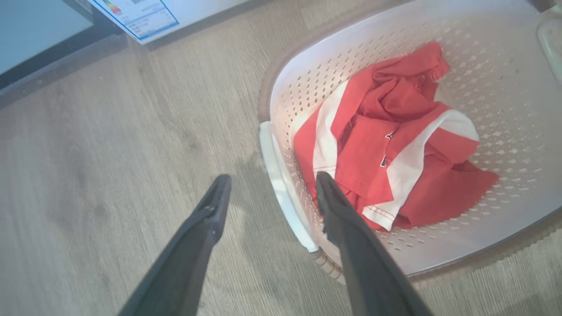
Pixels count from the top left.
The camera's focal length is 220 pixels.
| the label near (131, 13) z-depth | 26.9 centimetres. |
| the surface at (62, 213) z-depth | 35.9 centimetres. |
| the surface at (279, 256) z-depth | 32.6 centimetres. |
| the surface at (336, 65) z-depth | 25.8 centimetres. |
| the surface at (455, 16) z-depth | 22.4 centimetres. |
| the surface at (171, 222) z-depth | 34.5 centimetres. |
